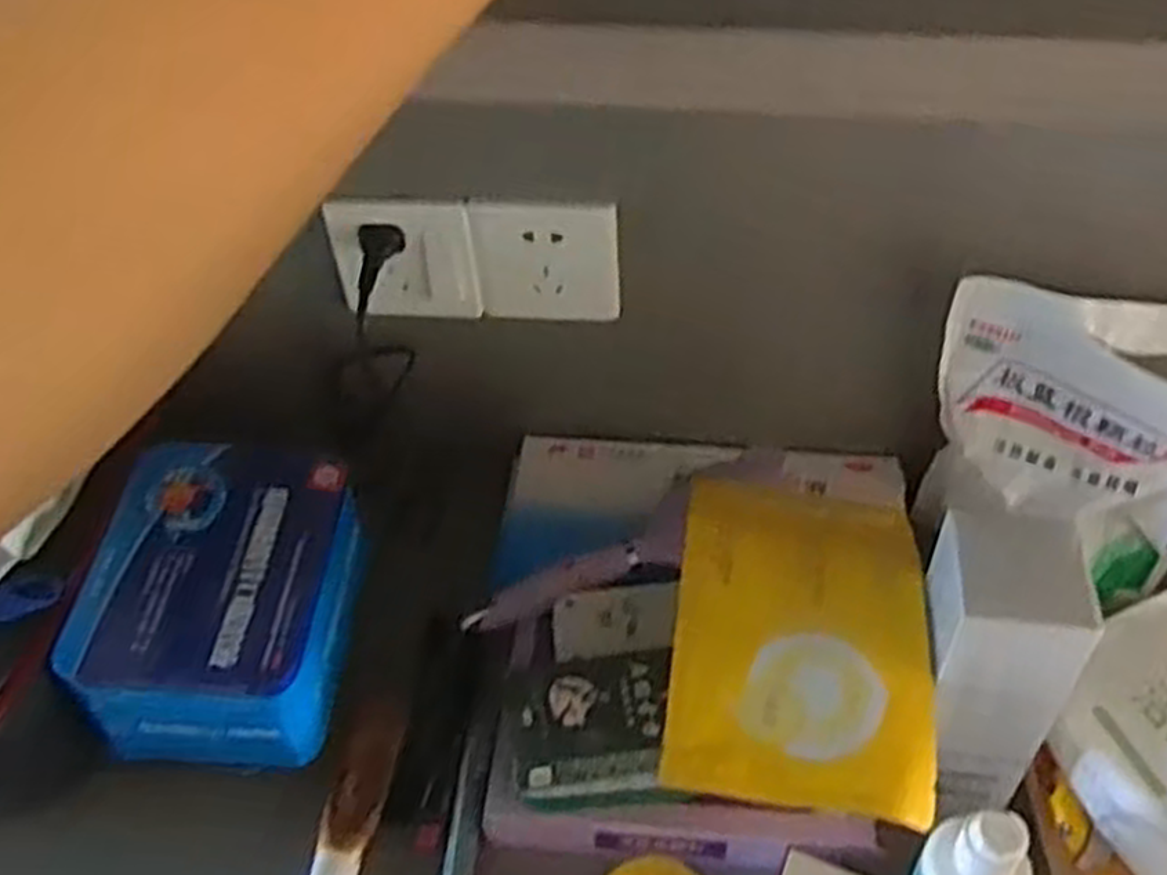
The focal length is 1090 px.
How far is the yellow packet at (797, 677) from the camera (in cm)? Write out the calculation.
Edge pixels: (790, 489), (790, 808)
Actual size ≈ 15.8 cm
Size in the image = 808 − 489 = 319 px
Distance from the camera = focal length × actual size ÷ size in the image = 1090 × 15.8 ÷ 319 = 54.0 cm
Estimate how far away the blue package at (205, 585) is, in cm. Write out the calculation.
Edge pixels: (201, 441), (201, 764)
Actual size ≈ 17.9 cm
Size in the image = 764 − 441 = 323 px
Distance from the camera = focal length × actual size ÷ size in the image = 1090 × 17.9 ÷ 323 = 60.4 cm
